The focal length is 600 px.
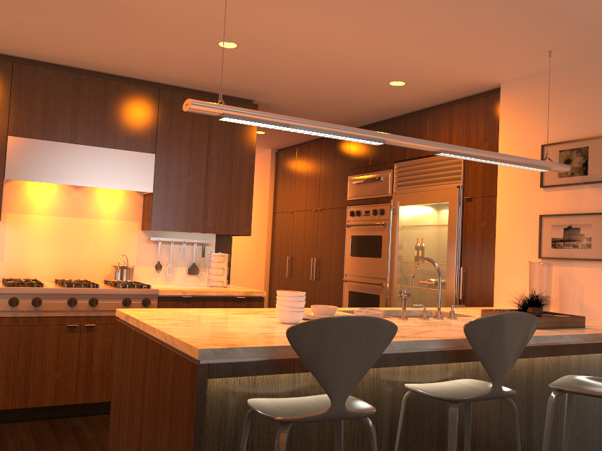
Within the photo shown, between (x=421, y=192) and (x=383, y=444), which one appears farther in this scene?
(x=421, y=192)

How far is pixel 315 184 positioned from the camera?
6.97 meters

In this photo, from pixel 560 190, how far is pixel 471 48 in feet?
3.65

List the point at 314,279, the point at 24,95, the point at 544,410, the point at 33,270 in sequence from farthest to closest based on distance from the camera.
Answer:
the point at 314,279, the point at 33,270, the point at 24,95, the point at 544,410

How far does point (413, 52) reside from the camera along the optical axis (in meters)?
3.92

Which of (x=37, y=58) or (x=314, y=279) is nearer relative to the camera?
(x=37, y=58)

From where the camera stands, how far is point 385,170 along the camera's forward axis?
5771mm

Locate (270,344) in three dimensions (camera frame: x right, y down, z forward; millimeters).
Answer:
(-108, 425, 2159)

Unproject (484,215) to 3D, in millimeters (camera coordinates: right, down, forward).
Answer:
(1415, -73, 4620)

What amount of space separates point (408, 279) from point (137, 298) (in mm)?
2336

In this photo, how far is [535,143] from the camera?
13.7ft

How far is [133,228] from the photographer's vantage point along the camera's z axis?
516 cm

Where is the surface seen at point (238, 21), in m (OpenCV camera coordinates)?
(-0.37, -1.20, 3.56)

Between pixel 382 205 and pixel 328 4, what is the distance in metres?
2.80

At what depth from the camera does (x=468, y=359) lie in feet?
8.45

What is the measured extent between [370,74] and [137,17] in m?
1.72

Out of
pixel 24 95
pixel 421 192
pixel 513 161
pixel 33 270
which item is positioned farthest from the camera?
pixel 421 192

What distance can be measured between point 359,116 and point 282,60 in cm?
174

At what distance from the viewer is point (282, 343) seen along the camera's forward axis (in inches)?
86.1

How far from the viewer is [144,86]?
194 inches

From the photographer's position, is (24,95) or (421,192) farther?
(421,192)

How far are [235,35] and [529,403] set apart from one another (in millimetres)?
2755

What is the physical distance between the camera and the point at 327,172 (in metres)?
6.75
